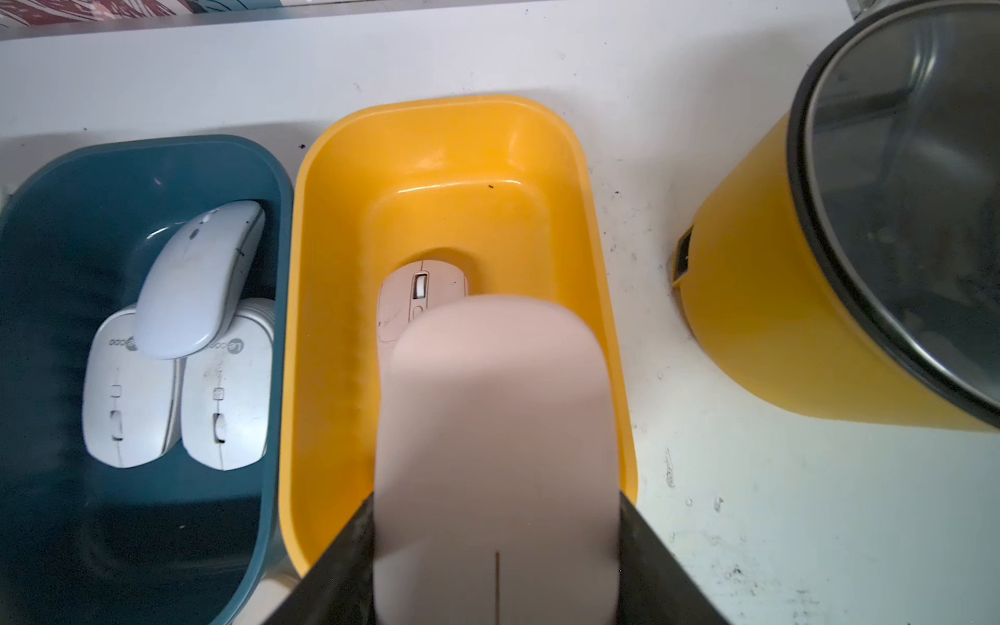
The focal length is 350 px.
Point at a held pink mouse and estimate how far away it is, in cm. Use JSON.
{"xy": [492, 412], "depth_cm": 7.8}
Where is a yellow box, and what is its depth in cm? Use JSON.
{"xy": [335, 271], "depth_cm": 21.7}
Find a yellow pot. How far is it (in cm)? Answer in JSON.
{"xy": [784, 324], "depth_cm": 15.6}
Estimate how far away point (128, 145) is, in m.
0.206
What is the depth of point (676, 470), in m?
0.221
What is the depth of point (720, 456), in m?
0.223
